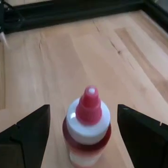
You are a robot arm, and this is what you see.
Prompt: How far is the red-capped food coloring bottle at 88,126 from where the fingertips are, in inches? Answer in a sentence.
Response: The straight-line distance between the gripper tips and the red-capped food coloring bottle at 88,126 is 0.9 inches.

